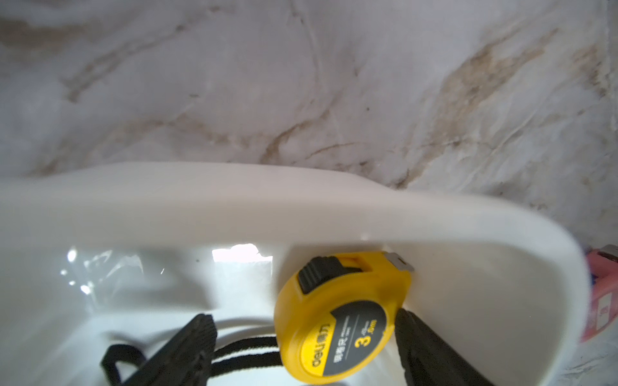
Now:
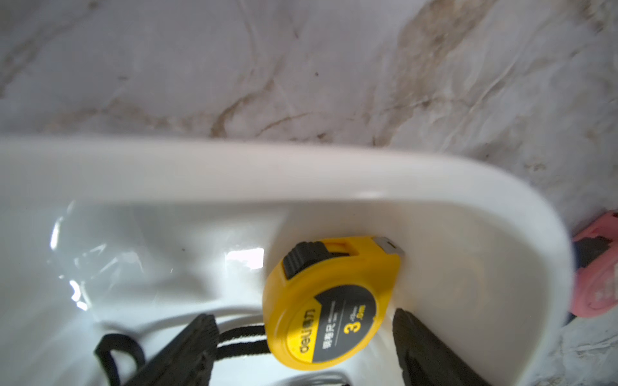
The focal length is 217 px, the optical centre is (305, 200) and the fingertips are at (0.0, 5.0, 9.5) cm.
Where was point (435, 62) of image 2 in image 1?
[468, 109]
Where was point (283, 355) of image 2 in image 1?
[295, 368]
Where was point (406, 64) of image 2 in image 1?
[444, 108]
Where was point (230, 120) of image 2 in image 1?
[285, 142]
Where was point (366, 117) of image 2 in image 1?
[404, 151]
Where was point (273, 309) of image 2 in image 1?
[288, 323]
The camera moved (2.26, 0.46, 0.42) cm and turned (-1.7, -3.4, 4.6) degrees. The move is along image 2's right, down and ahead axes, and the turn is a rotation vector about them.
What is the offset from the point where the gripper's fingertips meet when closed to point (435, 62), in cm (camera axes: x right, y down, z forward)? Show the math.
In image 1: (468, 109)
Lens distortion: small
With the camera's turn undone = (468, 109) rotated by (1.7, 3.4, -4.6) degrees = (483, 83)
Shift in x = 483 − 435 = 48 px
Pixels from centre = 483 − 305 = 178 px
Depth = (focal length × move right − pixels from centre × move ahead) ÷ shift = (217 × 2.26 − 178 × 0.42) ÷ 48 = (490.42 − 74.76) ÷ 48 = 415.66 ÷ 48 = 8.7 cm
Right of the camera ≈ 5.2 cm
Down from the camera ≈ -5.2 cm
From the fingertips = (right, down, depth) − fingertips = (5.2, -5.2, 8.7) − (0.0, 5.0, 9.5) = (5.2, -10.2, -0.8) cm
Is that point where the fingertips would close? no
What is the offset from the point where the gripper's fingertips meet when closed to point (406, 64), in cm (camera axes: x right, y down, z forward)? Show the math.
In image 1: (444, 108)
Lens distortion: small
With the camera's turn undone = (444, 108) rotated by (1.7, 3.4, -4.6) degrees = (456, 84)
Shift in x = 456 − 406 = 50 px
Pixels from centre = 456 − 305 = 151 px
Depth = (focal length × move right − pixels from centre × move ahead) ÷ shift = (217 × 2.26 − 151 × 0.42) ÷ 50 = (490.42 − 63.42) ÷ 50 = 427 ÷ 50 = 8.5 cm
Right of the camera ≈ 4.0 cm
Down from the camera ≈ -5.0 cm
From the fingertips = (right, down, depth) − fingertips = (4.0, -5.0, 8.5) − (0.0, 5.0, 9.5) = (4.0, -10.0, -1.0) cm
Is that point where the fingertips would close? no
